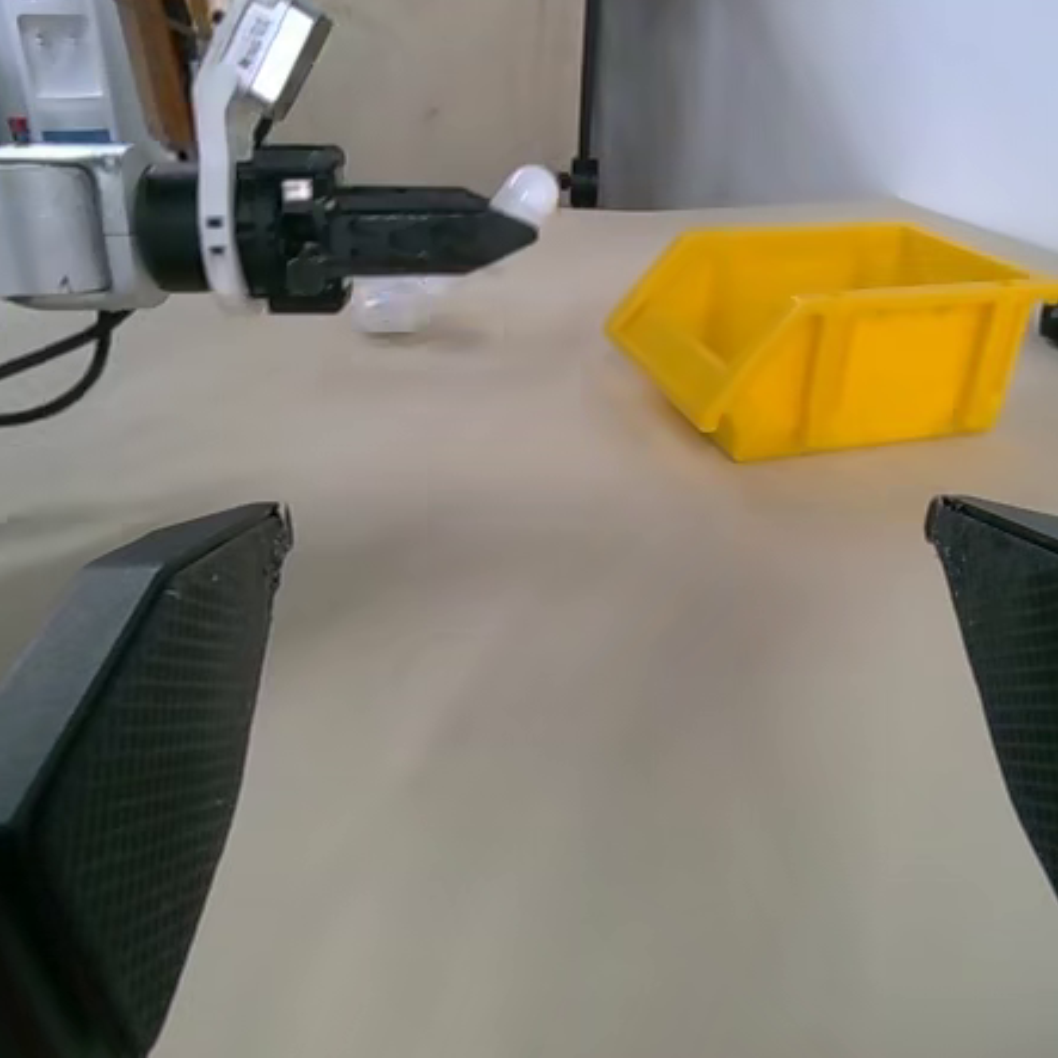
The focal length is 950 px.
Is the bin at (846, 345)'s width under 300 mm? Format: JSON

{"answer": true}

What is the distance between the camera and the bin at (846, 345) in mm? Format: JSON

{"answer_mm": 417}

